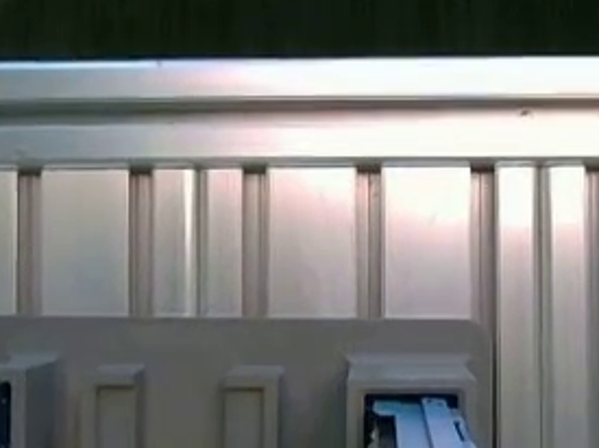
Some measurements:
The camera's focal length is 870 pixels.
Question: Along the viewing direction, how far away is the point at (x=573, y=96)?
A) 16.2 cm B) 53.0 cm C) 29.3 cm D) 8.9 cm
Answer: C) 29.3 cm

Question: How far is the point at (x=149, y=329) from where the picture was taken?
A) 57.5 cm B) 111.9 cm C) 29.5 cm
Answer: C) 29.5 cm

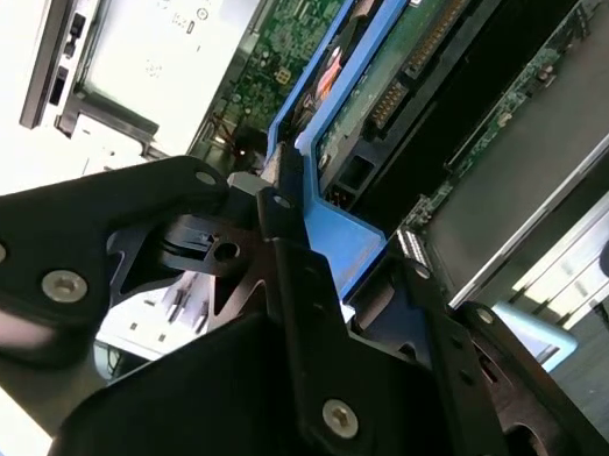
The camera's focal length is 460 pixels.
Question: Along the viewing direction, how far away is the point at (x=203, y=183)?
A) 5.2 cm B) 10.9 cm C) 7.5 cm D) 3.6 cm
Answer: B) 10.9 cm

Question: How far is the point at (x=332, y=306) from where the picture was taken?
A) 2.0 cm B) 4.2 cm C) 1.0 cm D) 8.8 cm
Answer: D) 8.8 cm

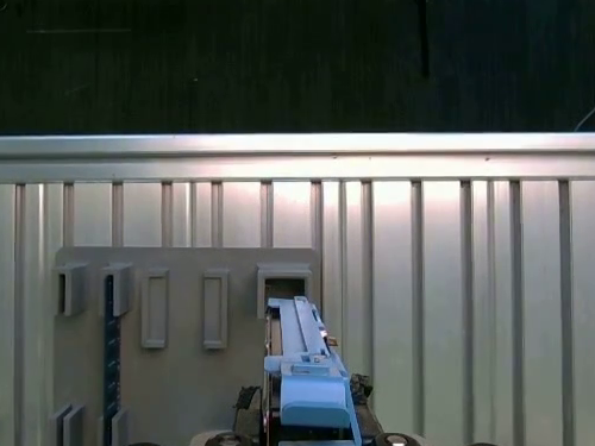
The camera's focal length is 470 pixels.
Question: Along the viewing direction, how far away is the point at (x=95, y=132)?
A) 194.7 cm B) 327.6 cm C) 68.8 cm D) 115.8 cm
Answer: D) 115.8 cm

Question: How far is the point at (x=342, y=262) from where the picture was taken?
A) 37.8 cm B) 19.3 cm C) 144.0 cm D) 73.7 cm
Answer: A) 37.8 cm

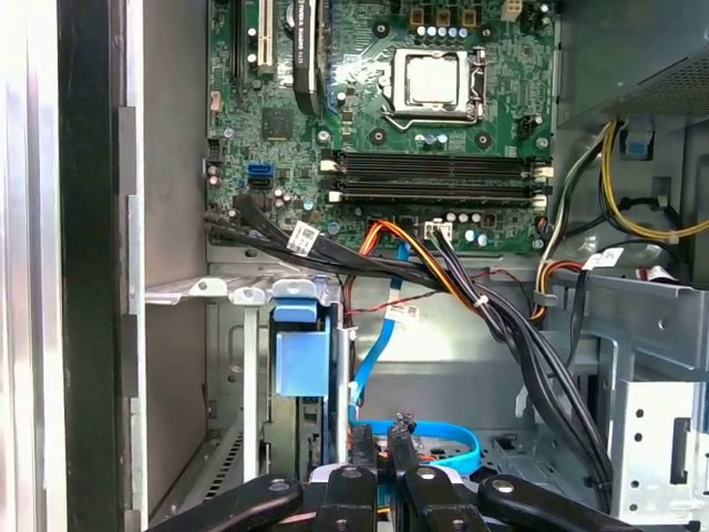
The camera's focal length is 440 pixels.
Question: Along the viewing direction, how far away is the point at (x=439, y=247)?
A) 27.9 cm B) 50.5 cm
Answer: A) 27.9 cm

Question: How far is the point at (x=681, y=205) from where the picture was taken?
A) 15.6 cm B) 32.8 cm
Answer: B) 32.8 cm

